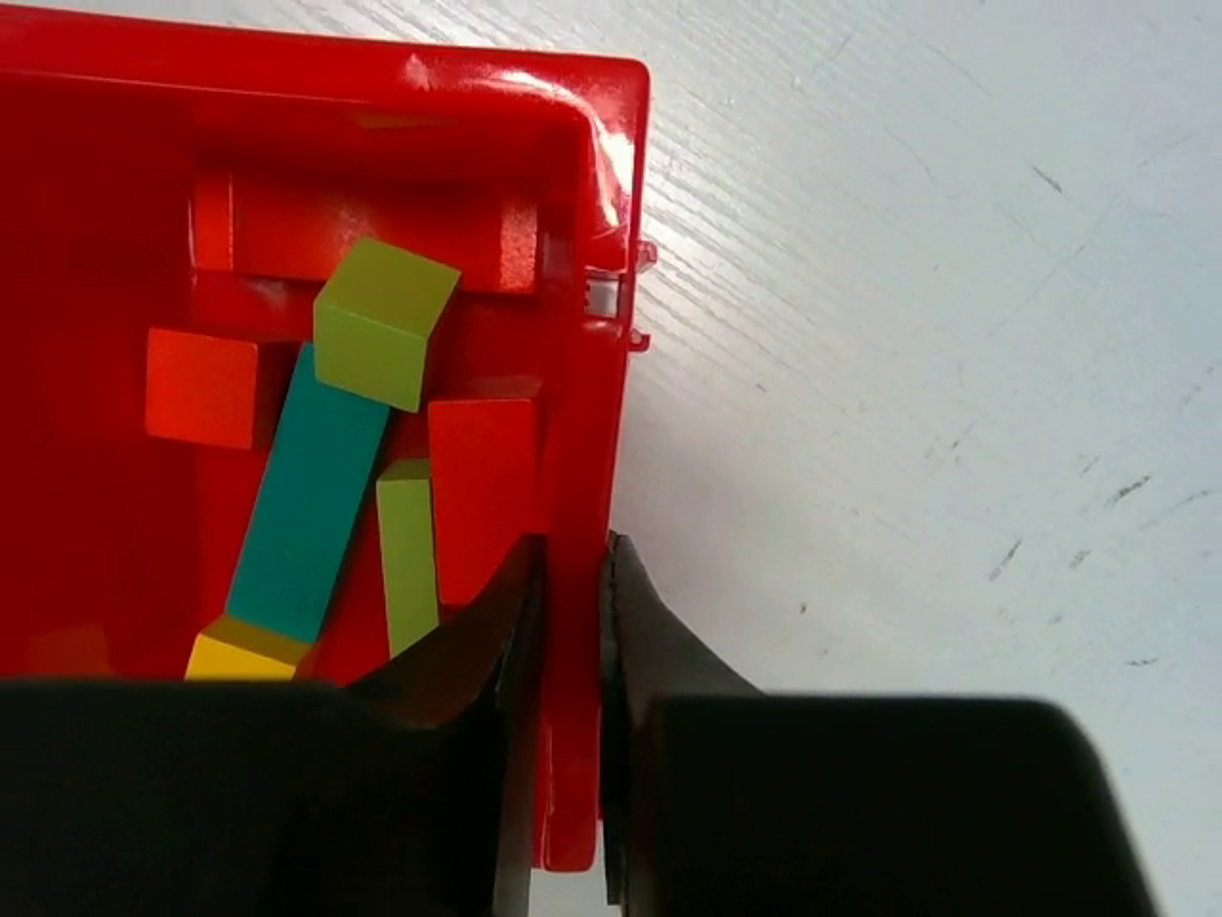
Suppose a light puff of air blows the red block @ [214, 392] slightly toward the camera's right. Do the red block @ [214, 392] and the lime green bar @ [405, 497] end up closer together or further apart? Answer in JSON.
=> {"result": "closer together"}
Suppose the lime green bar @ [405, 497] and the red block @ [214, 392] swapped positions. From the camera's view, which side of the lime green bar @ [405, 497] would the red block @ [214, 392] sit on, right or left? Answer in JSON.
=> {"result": "right"}
